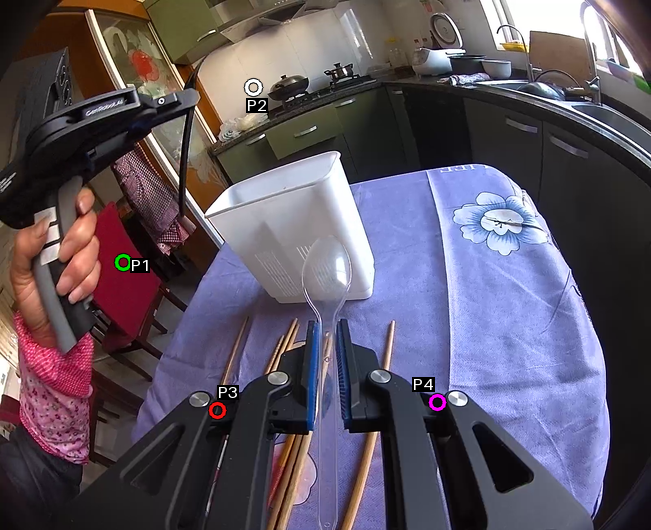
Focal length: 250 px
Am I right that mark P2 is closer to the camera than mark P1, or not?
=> no
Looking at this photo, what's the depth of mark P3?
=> 6.8 cm
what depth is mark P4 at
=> 6.9 cm
